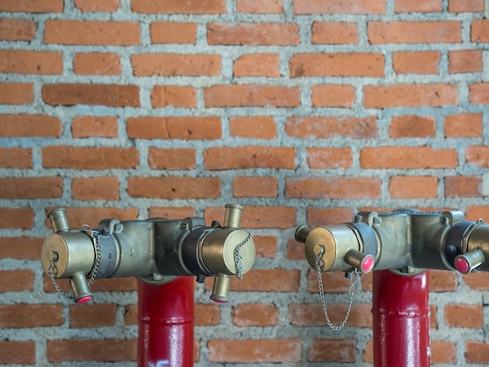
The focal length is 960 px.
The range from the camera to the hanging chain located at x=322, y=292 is 78.0 in.
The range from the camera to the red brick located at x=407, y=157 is 80.9 in.
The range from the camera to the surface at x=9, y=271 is 79.4 in.
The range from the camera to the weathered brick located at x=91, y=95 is 80.2 in.
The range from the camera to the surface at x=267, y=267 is 80.7 in.
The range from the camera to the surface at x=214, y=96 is 80.7 in.
